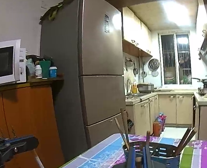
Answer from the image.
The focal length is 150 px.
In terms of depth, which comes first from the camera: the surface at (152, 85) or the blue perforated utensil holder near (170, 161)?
blue perforated utensil holder near (170, 161)
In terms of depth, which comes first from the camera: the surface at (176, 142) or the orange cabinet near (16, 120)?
surface at (176, 142)
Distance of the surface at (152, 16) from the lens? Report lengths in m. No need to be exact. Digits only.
2.69
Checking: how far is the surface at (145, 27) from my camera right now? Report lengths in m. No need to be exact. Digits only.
3.13
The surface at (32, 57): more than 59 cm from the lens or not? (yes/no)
Yes
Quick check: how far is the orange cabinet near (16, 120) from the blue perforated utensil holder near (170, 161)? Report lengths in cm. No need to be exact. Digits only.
90
